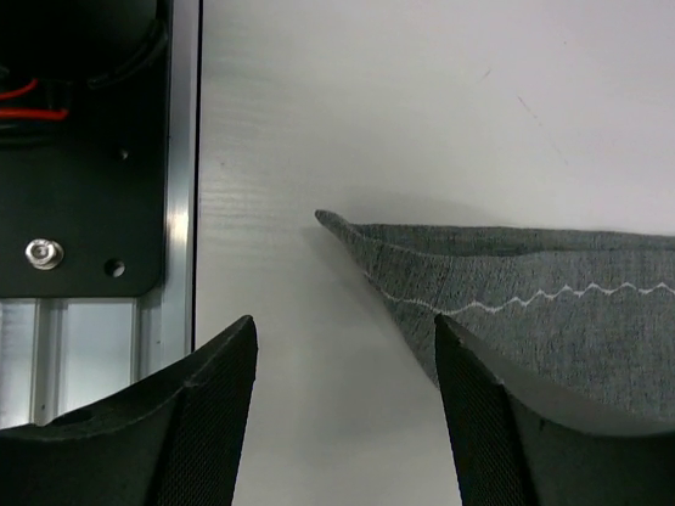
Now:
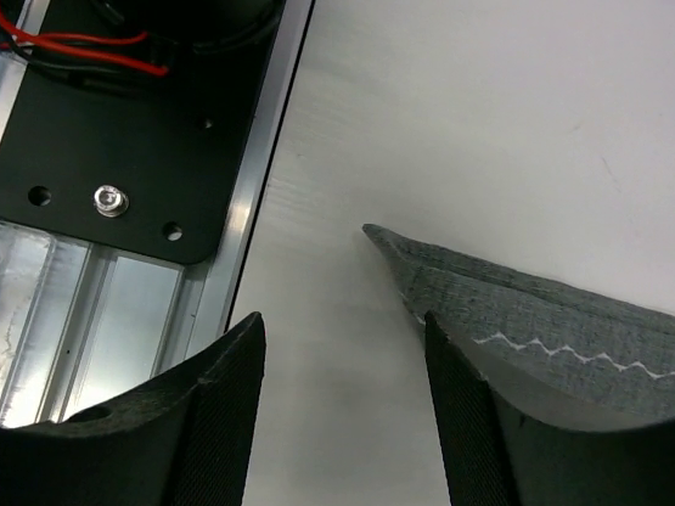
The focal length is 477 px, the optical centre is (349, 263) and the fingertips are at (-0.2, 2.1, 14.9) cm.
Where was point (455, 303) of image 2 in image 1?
[420, 280]
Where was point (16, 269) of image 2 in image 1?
out of view
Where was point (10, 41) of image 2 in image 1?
out of view
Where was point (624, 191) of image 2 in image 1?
[545, 125]
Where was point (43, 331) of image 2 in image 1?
[11, 394]
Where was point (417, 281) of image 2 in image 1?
[380, 259]
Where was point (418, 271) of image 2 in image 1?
[380, 250]
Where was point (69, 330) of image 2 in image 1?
[38, 386]
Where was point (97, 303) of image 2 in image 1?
[60, 353]
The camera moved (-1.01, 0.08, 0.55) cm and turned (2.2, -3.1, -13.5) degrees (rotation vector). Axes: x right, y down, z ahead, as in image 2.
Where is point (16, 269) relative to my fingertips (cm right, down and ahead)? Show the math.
Match in image 1: out of view, so can't triangulate
Estimated depth ≈ 14.5 cm
Right of the camera ≈ -10.3 cm
Down from the camera ≈ 0.2 cm
From the fingertips = (right, down, depth) − fingertips = (-10.3, 0.2, 14.5) − (-0.2, 2.1, 14.9) = (-10.1, -1.9, -0.4) cm
Would the fingertips close on that exact spot? no
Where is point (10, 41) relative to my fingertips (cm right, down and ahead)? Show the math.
Match in image 1: out of view, so can't triangulate
Estimated depth ≈ 14.6 cm
Right of the camera ≈ -10.5 cm
Down from the camera ≈ -6.9 cm
From the fingertips = (right, down, depth) − fingertips = (-10.5, -6.9, 14.6) − (-0.2, 2.1, 14.9) = (-10.3, -9.0, -0.3) cm
Would the fingertips close on that exact spot? no
